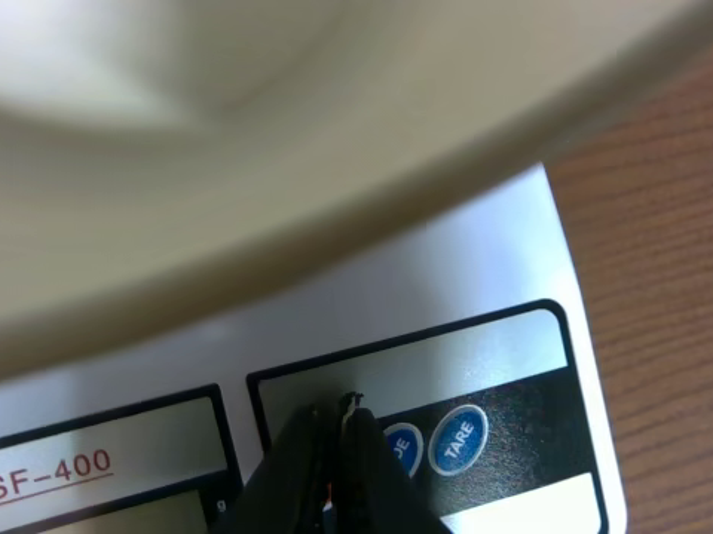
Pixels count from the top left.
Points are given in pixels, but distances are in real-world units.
Query: What is the direct line distance between point column 52, row 159 and point column 349, row 95? A rough figure will do. Reply in plain English.
Result: ~67 millimetres
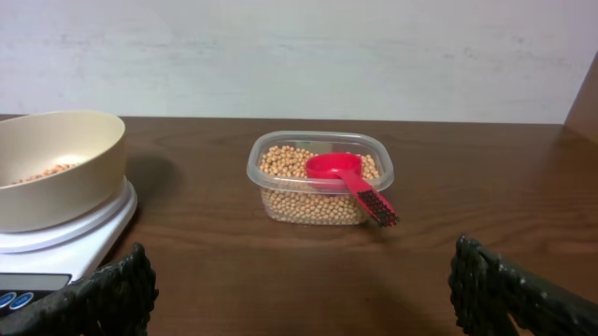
Query: What is the direct line distance between point column 566, row 178 and point column 494, row 275? A rough figure will do. Reply in plain English.
Result: ~512 millimetres
